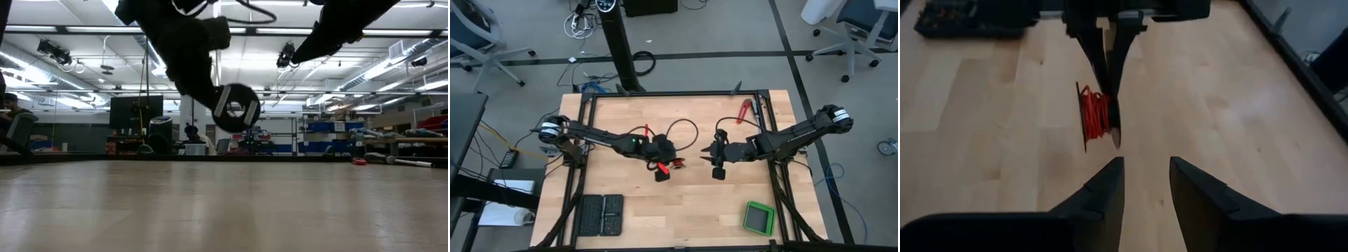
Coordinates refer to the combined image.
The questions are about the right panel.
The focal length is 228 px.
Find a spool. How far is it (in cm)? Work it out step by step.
Position in the image: (1096, 115)
Edge pixels: (1080, 117), (1118, 112)
Apparent size = √((1118 − 1080)² + (117 − 112)²) = 38 px
Real size ≈ 3.6 cm
Depth = focal length × real size / apparent size = 228 × 3.6 / 38 = 21.6 cm
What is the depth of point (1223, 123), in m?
0.360
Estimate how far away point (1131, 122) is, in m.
0.338
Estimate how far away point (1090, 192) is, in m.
0.068
